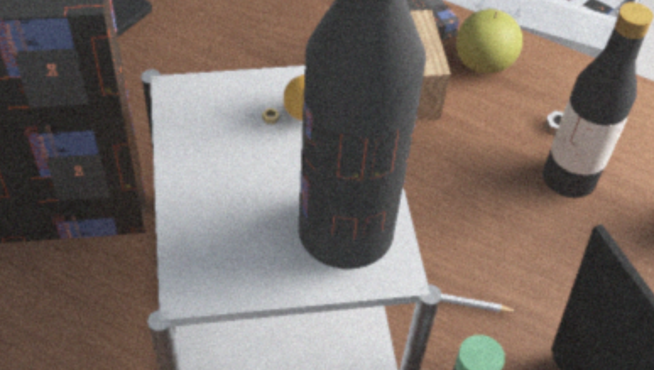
Estimate the true distance between the bottle at (362, 90) and the surface at (419, 353). Round it.

around 28 centimeters

If you stretched a string from the surface at (296, 335) straight to the surface at (462, 136), how long would it be? Round it.

around 33 centimeters

Give the depth of the surface at (362, 318) relative to the camera. Round it.

around 86 centimeters

Please compare the bottle at (362, 90) and the surface at (452, 220) and say which is nearer to the camera.

the bottle at (362, 90)

